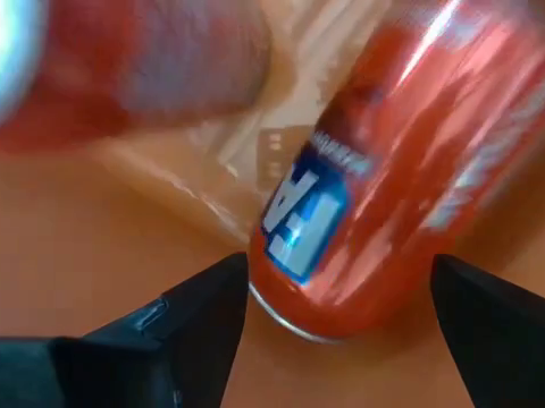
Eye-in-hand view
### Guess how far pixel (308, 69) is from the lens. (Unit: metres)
0.166 metres

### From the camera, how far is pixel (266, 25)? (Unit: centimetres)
16.0 centimetres

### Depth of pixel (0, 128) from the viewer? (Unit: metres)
0.066 metres

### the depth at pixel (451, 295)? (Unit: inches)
3.4 inches

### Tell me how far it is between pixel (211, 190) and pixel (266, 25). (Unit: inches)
3.3 inches

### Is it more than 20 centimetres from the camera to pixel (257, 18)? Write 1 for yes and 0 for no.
0

